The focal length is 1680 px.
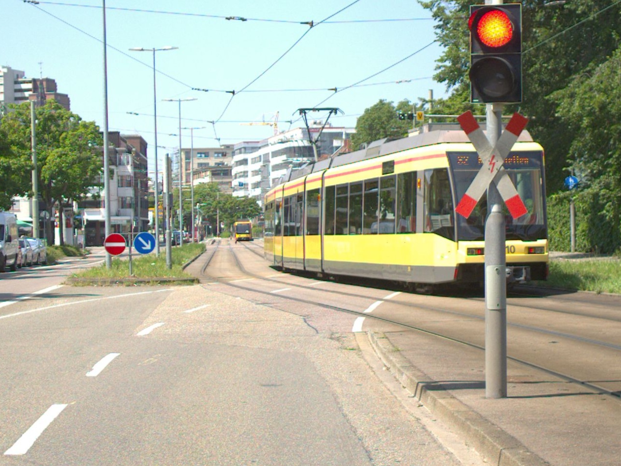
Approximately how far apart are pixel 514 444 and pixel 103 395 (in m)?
5.47

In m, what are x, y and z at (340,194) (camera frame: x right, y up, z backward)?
(0.81, 1.01, -44.56)

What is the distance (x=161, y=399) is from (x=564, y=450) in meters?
5.23

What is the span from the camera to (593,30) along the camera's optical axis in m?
56.6

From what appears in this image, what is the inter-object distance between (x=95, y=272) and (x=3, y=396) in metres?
31.1

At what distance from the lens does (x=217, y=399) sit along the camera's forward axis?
14494 mm

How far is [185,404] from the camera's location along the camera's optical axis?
14.0m

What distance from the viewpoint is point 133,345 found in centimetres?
2080

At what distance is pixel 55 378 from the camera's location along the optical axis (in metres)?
16.6

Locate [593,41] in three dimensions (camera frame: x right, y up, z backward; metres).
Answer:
(9.81, 6.58, -58.77)

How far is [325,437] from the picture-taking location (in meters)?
11.8

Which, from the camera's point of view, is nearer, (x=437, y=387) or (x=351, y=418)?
(x=351, y=418)

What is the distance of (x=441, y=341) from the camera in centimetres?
2014

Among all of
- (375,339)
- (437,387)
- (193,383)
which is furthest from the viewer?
(375,339)

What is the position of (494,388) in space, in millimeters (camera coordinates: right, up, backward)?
(1518, -1275, -13949)

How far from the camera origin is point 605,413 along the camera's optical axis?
39.8 feet

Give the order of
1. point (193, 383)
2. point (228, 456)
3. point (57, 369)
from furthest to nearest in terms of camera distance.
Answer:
point (57, 369), point (193, 383), point (228, 456)

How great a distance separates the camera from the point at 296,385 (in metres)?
15.6

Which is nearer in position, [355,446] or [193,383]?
[355,446]

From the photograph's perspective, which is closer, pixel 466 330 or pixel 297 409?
pixel 297 409

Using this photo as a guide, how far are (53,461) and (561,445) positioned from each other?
3.23 m

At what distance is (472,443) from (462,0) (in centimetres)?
4784

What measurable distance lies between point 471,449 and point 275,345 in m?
9.40
